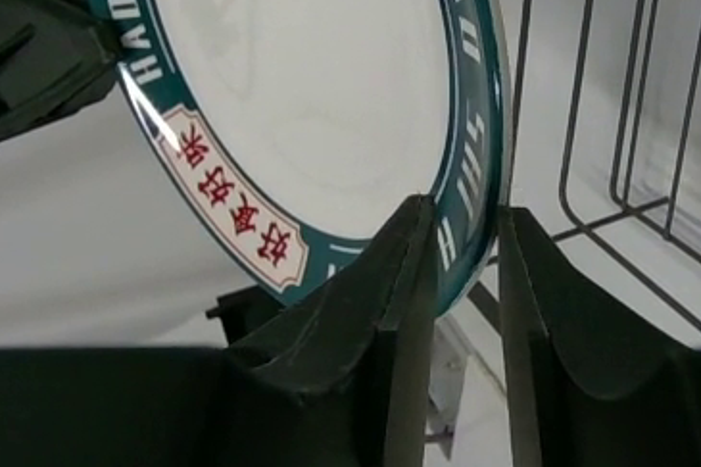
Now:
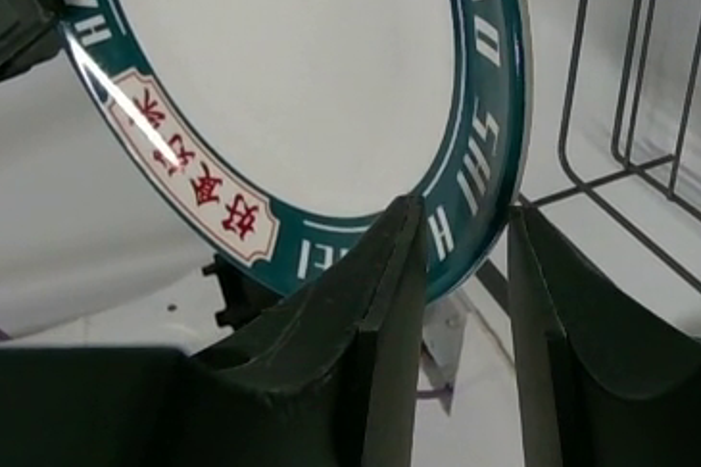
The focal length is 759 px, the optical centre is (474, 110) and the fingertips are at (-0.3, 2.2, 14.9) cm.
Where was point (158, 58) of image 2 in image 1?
[202, 93]
